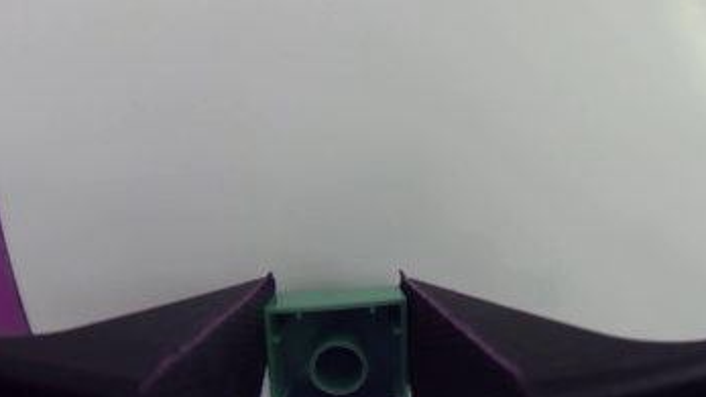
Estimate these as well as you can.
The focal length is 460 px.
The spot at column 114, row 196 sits 13 centimeters from the camera.
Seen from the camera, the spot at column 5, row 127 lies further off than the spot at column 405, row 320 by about 4 centimeters.
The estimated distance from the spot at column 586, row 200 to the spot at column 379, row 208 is 6 centimeters.
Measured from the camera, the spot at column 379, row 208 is 12 centimeters away.
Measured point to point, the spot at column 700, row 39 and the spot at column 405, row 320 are 13 centimeters apart.
